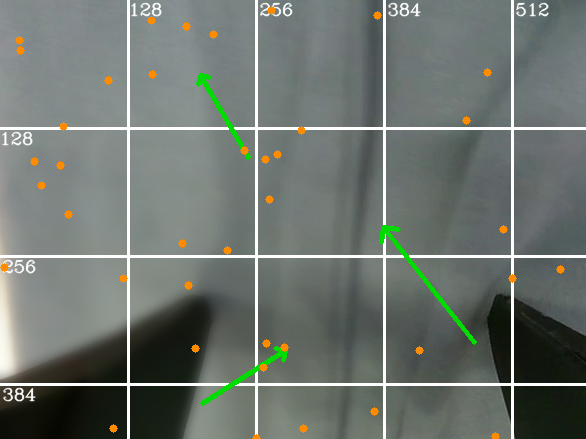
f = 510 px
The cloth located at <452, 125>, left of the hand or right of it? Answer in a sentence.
The side of the gripper that the cloth located at <452, 125> is on is the right.
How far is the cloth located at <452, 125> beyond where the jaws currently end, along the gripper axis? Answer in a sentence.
Counting only the direction the gripper points, the cloth located at <452, 125> is ahead of the jaw tips by 2.7 cm.
